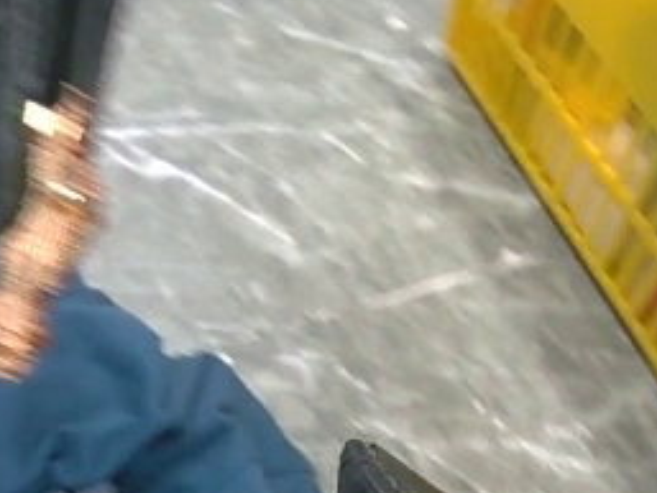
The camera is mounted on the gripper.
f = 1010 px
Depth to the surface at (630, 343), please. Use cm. 51.9cm.
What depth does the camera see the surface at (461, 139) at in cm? 58.4cm.
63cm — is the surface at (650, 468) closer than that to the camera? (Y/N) Y.
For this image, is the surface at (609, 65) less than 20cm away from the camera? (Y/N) N.
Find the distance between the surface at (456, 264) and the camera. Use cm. 53.1cm.
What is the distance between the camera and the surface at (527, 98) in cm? 53.8cm.
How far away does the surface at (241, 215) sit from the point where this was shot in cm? 52.9cm.
